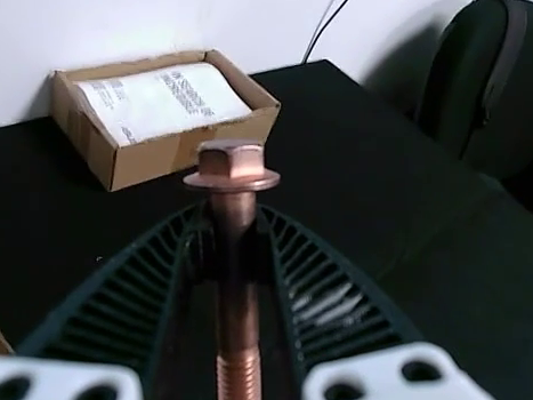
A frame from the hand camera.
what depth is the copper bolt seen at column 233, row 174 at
11.7cm
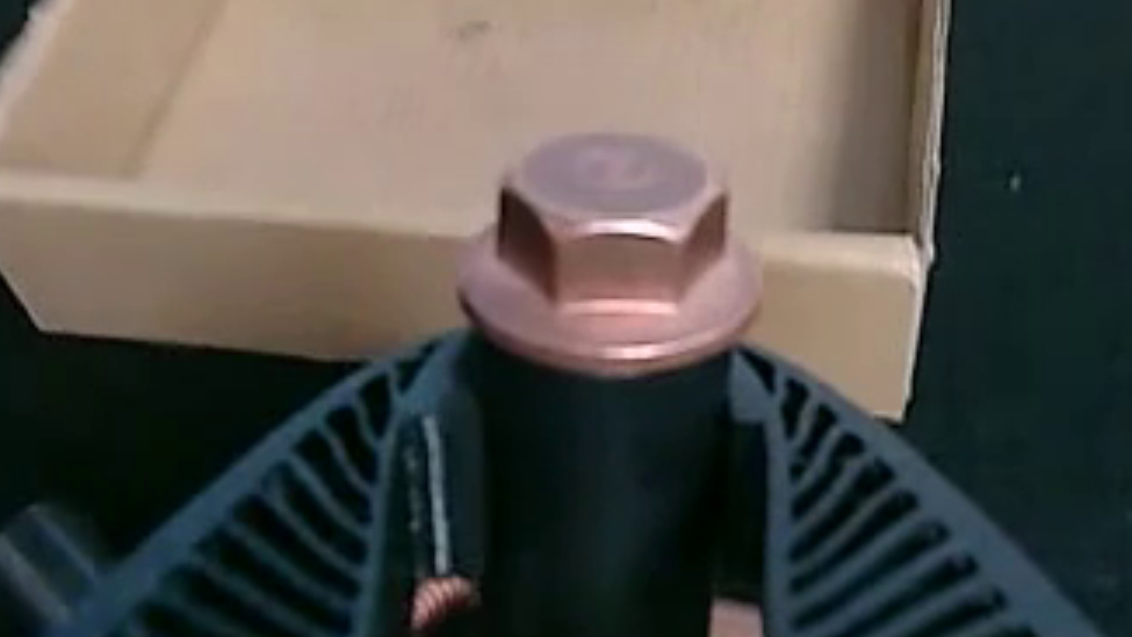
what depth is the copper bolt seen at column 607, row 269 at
11.4cm
